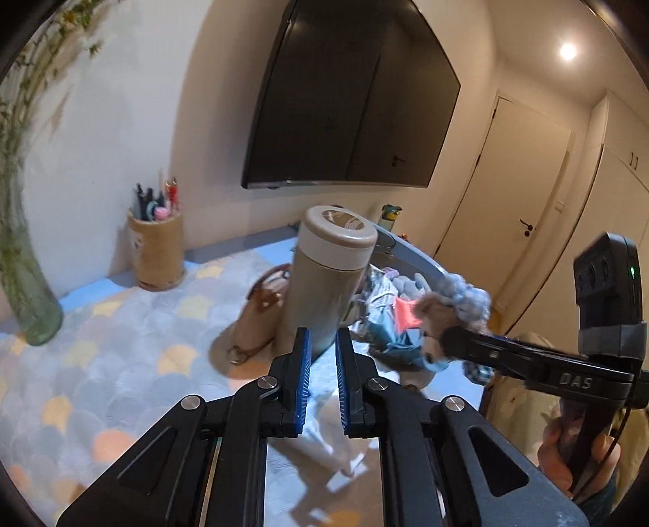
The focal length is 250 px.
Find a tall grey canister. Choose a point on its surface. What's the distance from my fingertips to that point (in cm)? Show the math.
Where the fingertips would meet: at (321, 334), depth ≈ 13.1 cm
Tall grey canister: at (336, 240), depth ≈ 19.3 cm
Ahead = object depth − fingertip depth = 19.3 − 13.1 = 6.2 cm
Right of the fingertips ≈ 1.2 cm
Down from the fingertips ≈ -5.7 cm
Straight-line distance = √(ahead² + right² + down²) = √(6.2² + 1.2² + (-5.7)²) = 8.5 cm
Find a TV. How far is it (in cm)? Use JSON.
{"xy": [359, 92], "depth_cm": 40.1}
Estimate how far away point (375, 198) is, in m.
0.941
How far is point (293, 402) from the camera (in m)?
0.077
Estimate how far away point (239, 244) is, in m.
0.507
